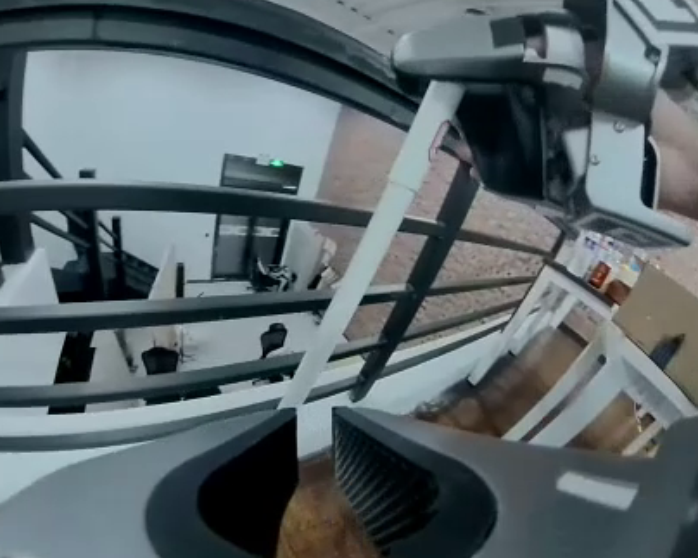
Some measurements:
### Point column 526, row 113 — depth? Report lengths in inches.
5.1 inches

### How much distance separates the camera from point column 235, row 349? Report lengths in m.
4.352 metres

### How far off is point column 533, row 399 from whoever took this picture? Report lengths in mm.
1393 millimetres

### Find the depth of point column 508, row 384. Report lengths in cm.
146.1 centimetres

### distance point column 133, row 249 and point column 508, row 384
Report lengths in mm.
6254 millimetres

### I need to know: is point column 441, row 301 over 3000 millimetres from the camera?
yes

